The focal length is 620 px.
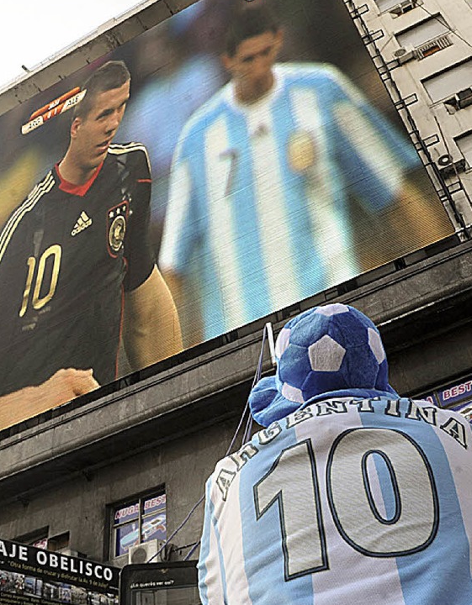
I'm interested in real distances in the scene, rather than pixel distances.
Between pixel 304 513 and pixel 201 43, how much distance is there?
2055 cm

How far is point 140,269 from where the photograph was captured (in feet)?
48.3

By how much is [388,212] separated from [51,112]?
15.4 meters

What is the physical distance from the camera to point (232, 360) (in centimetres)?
1108

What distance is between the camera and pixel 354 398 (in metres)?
2.10

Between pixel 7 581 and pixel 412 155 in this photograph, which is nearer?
pixel 7 581

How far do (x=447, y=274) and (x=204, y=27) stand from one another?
48.1ft

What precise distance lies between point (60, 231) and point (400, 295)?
426 inches

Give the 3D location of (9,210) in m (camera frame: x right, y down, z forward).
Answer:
(-7.24, -2.95, 19.71)

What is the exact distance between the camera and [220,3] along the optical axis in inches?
843

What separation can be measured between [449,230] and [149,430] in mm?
6628

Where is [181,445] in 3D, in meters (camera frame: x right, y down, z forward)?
(-1.00, 2.63, 11.33)

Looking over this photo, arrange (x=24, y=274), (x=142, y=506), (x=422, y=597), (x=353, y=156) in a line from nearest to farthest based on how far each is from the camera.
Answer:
(x=422, y=597) < (x=142, y=506) < (x=353, y=156) < (x=24, y=274)

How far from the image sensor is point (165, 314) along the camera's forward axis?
13441mm

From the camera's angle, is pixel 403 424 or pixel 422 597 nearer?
pixel 422 597

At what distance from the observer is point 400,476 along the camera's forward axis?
176cm

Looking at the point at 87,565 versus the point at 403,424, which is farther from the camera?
the point at 87,565

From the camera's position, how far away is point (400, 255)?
1132 centimetres

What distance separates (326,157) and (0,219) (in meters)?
11.1

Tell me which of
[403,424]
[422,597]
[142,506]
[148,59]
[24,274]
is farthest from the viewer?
[148,59]

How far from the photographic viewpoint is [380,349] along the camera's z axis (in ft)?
7.87

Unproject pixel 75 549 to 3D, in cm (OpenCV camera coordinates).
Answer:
(-289, 444, 1113)

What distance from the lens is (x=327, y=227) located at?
41.8 feet
